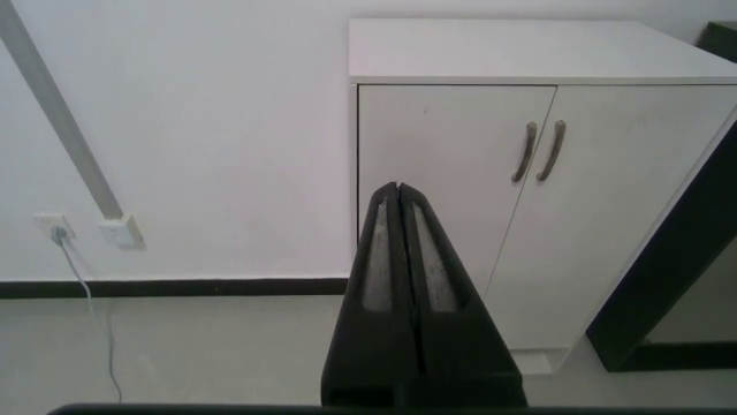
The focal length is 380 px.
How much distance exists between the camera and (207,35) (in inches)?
25.67

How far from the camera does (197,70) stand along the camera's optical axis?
0.69 m

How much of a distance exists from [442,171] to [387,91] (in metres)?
0.14

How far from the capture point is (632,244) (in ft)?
2.09

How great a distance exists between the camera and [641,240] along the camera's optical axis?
629mm

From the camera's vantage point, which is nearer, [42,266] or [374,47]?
[374,47]

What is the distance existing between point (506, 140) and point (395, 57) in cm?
17.9

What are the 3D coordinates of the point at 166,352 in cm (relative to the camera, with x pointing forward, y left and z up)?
(97.4, 52.2, -36.5)

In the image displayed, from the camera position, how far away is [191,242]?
0.96 meters

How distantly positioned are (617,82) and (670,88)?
7.3 centimetres

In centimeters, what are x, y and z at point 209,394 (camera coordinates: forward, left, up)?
(90.1, 38.1, -44.0)

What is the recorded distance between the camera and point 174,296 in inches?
42.26

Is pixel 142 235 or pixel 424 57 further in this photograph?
pixel 142 235

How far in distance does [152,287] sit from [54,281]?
266 millimetres

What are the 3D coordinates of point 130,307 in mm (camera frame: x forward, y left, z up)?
(1058, 669, -269)

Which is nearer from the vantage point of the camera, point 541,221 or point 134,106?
point 541,221

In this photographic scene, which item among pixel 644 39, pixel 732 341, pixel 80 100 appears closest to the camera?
pixel 644 39

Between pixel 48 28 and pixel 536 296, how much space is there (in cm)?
99.4

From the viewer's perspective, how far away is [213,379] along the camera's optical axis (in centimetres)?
92.7

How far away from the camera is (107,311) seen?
1047 mm

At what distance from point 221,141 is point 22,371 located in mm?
797

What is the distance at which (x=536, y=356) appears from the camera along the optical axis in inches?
38.53

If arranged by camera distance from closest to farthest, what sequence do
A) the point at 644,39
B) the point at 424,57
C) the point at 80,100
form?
the point at 424,57 → the point at 644,39 → the point at 80,100
